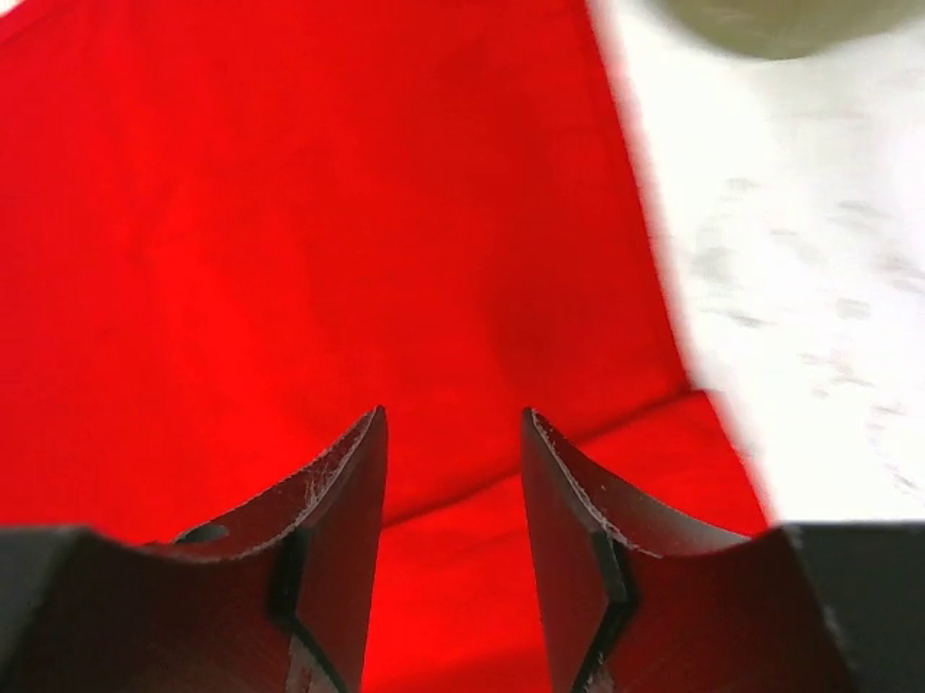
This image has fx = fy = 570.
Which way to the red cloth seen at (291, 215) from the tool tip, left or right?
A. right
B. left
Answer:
B
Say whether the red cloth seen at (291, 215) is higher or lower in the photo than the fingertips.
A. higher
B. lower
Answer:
A
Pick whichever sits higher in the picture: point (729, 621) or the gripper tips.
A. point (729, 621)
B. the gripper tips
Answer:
B
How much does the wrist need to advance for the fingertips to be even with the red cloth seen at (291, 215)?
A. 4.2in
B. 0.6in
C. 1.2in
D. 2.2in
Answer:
A
